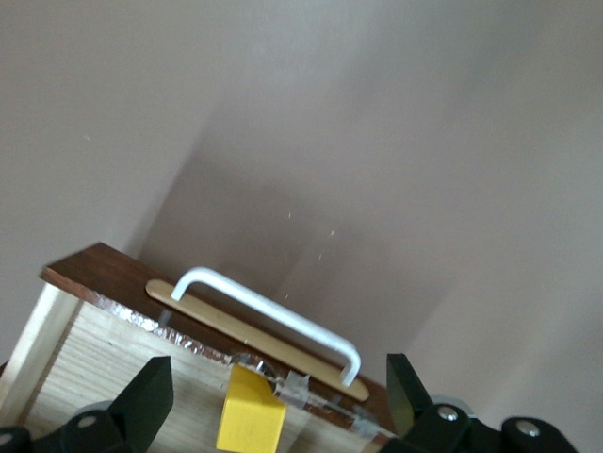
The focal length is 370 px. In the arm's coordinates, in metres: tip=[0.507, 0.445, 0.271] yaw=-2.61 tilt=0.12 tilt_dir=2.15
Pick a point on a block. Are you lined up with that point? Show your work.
Block: pixel (251, 424)
Where the gripper would land: (290, 225)
Offset right in the image ≈ -0.031 m
Offset up in the image ≈ -0.122 m
Image right, in the arm's axes = (cos(yaw), sin(yaw)) = (cos(-2.61), sin(-2.61)) = (-0.862, -0.507)
Image up, in the arm's axes = (-sin(yaw), cos(yaw)) = (0.507, -0.862)
Move = offset right × image right + offset up × image up = -0.031 × (-0.862, -0.507) + (-0.122) × (0.507, -0.862) = (-0.035, 0.121) m
Target = tip + move = (0.507, 0.445) + (-0.035, 0.121) = (0.472, 0.566) m
Distance to move = √((-0.035)² + 0.121²) = 0.126 m
Lined up (within 0.02 m)? 0.126 ≥ 0.02, so no
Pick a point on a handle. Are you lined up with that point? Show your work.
Handle: pixel (273, 316)
Where the gripper would land: (290, 225)
Offset right in the image ≈ -0.012 m
Offset up in the image ≈ -0.040 m
Image right, in the arm's axes = (cos(yaw), sin(yaw)) = (cos(-2.61), sin(-2.61)) = (-0.862, -0.507)
Image up, in the arm's axes = (-sin(yaw), cos(yaw)) = (0.507, -0.862)
Move = offset right × image right + offset up × image up = -0.012 × (-0.862, -0.507) + (-0.040) × (0.507, -0.862) = (-0.010, 0.041) m
Target = tip + move = (0.507, 0.445) + (-0.010, 0.041) = (0.497, 0.486) m
Distance to move = √((-0.010)² + 0.041²) = 0.042 m
Lined up (within 0.02 m)? 0.042 ≥ 0.02, so no
